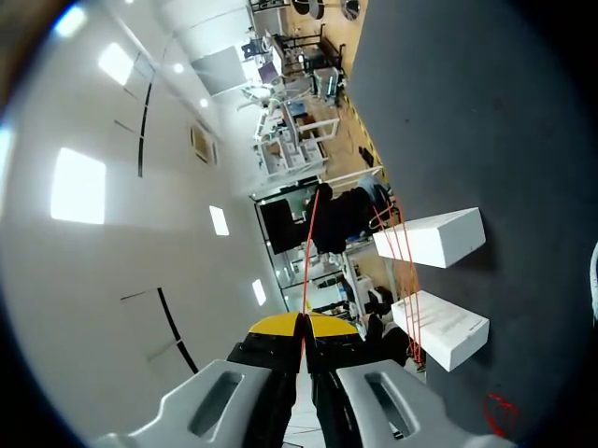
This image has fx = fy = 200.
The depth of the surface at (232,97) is four hundred seventy-four centimetres.
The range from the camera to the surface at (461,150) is twenty-three centimetres.
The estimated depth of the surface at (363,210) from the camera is one hundred fifty-two centimetres.
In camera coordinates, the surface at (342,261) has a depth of two hundred centimetres.
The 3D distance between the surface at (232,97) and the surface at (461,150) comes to six hundred forty-two centimetres.
